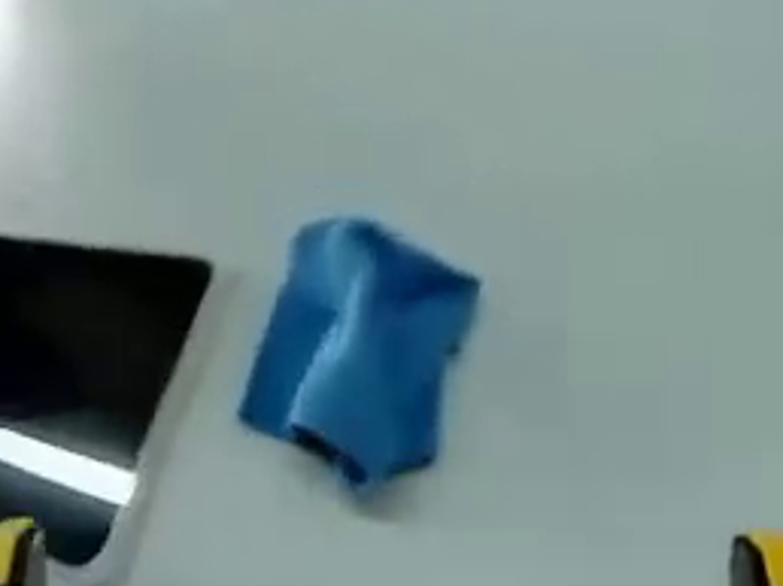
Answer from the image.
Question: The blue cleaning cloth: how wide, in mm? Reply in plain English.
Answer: 78 mm, roughly.

